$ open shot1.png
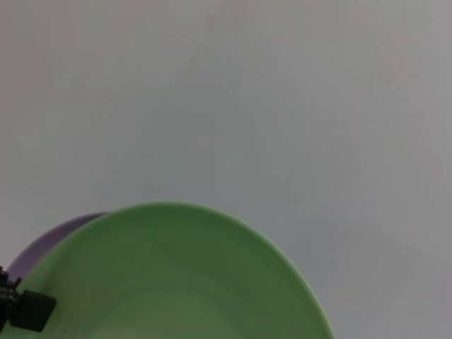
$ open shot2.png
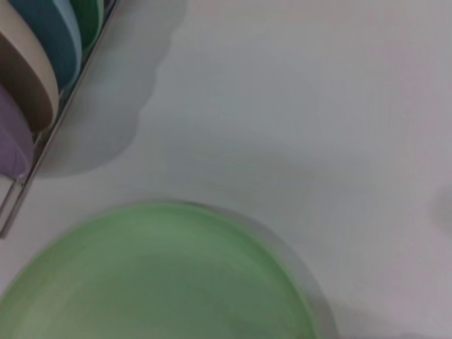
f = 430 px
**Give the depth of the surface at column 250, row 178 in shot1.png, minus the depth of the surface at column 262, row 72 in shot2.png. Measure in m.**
0.289 meters

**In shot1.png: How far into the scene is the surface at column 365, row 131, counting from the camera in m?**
0.591 meters

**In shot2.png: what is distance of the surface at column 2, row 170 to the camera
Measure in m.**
0.280 meters

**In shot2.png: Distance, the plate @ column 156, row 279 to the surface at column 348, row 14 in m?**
0.230 meters

